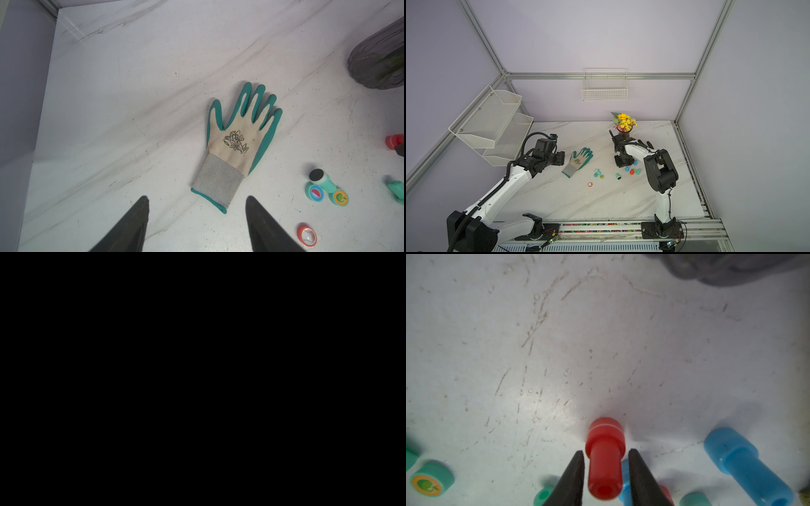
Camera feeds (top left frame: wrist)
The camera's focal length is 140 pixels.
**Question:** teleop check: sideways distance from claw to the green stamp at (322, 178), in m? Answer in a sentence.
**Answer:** The lateral move that lines the hand up with the green stamp at (322, 178) is 0.198 metres to the right.

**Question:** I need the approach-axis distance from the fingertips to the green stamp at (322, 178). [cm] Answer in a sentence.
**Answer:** Along where the gripper points, the separation between its tips and the green stamp at (322, 178) is 10.3 centimetres.

